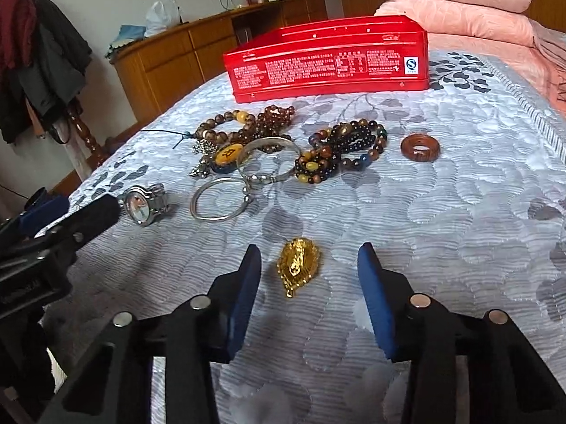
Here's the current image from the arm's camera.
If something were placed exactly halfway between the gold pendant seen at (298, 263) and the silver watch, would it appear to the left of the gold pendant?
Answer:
yes
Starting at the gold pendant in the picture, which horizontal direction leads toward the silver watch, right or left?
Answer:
left
